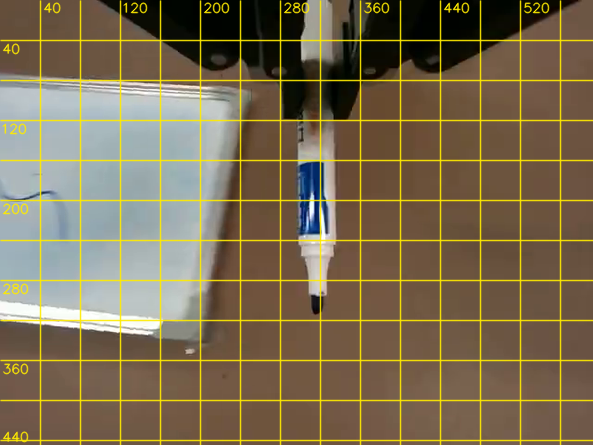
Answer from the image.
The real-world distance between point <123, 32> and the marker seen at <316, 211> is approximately 0.50 m.
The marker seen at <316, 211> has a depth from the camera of 0.13 m.
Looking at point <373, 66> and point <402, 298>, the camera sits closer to point <373, 66>.
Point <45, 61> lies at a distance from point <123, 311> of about 0.37 m.
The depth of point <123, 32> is 0.49 m.
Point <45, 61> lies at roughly 0.47 m from the camera.
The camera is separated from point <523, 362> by 0.33 m.
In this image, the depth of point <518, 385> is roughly 0.32 m.
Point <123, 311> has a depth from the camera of 0.34 m.
